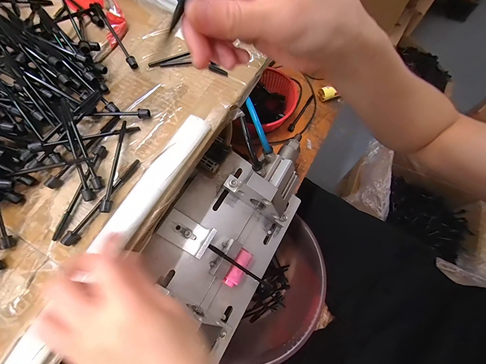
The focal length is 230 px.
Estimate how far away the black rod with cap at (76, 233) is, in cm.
21.9
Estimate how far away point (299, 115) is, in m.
0.43
